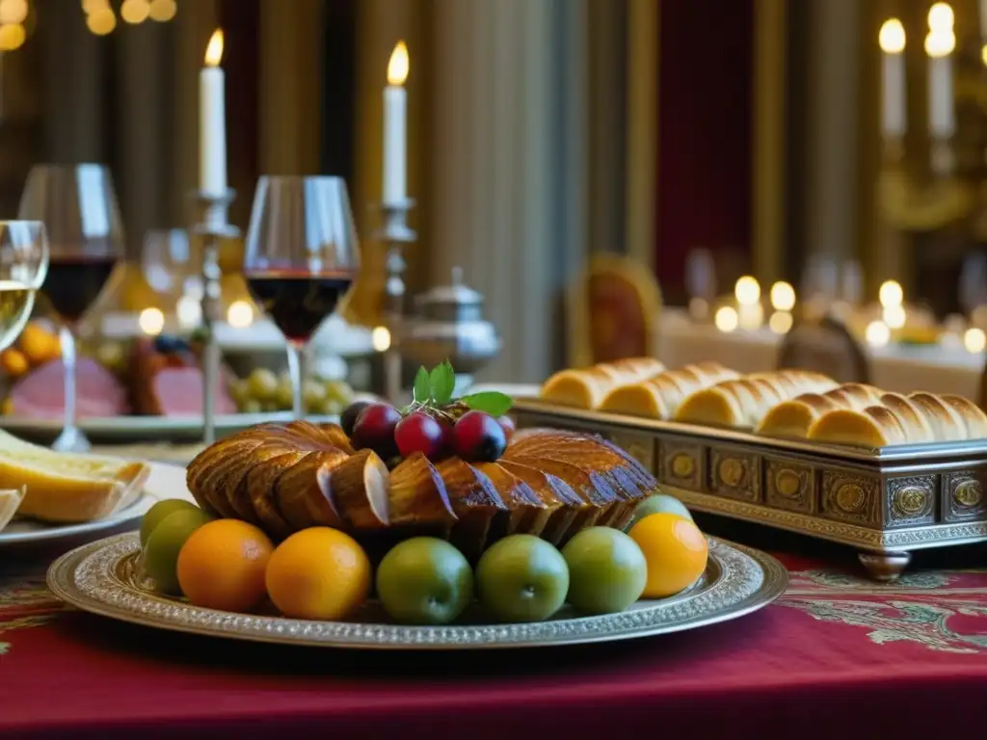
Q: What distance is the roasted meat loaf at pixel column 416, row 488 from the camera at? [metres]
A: ~1.210 m
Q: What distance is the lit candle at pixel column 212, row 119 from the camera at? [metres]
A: ~1.834 m
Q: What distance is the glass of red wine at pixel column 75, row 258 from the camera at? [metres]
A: ~1.750 m
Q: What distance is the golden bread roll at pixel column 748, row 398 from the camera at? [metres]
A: ~1.526 m
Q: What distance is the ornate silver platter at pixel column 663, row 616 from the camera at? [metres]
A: ~1.191 m
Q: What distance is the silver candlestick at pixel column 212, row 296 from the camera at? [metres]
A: ~1.818 m
